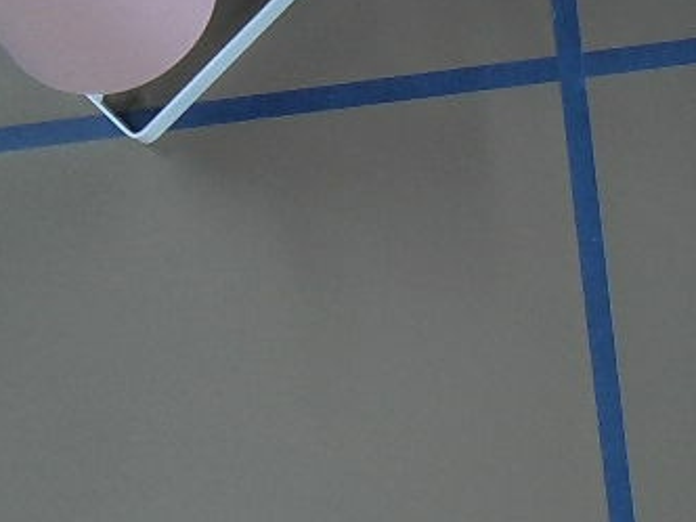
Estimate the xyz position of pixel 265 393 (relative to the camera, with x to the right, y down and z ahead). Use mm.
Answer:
(-33, 53, 390)

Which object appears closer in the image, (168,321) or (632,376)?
(632,376)

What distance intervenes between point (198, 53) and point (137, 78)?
0.076 meters

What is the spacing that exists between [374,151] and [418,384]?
0.093 metres

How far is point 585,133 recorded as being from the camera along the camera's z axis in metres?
0.378

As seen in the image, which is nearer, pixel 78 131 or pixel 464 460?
pixel 464 460

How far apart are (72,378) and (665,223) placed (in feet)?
0.799

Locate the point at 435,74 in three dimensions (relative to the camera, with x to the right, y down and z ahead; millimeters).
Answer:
(34, -73, 388)

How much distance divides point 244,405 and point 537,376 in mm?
117

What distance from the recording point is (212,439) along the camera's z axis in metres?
0.392

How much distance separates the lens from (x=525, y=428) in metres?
0.375

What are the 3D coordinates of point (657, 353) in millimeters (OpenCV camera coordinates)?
(120, 36, 370)

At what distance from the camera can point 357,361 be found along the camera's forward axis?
0.386 meters

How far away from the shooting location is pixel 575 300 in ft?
1.232

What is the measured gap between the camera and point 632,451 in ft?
1.211

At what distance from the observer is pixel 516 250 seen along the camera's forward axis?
14.94 inches

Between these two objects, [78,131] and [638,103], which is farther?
[78,131]

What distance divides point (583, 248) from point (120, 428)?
19.8 centimetres

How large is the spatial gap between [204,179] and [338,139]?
5.6 centimetres

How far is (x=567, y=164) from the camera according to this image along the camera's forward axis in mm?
379

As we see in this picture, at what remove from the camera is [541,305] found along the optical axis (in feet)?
1.237
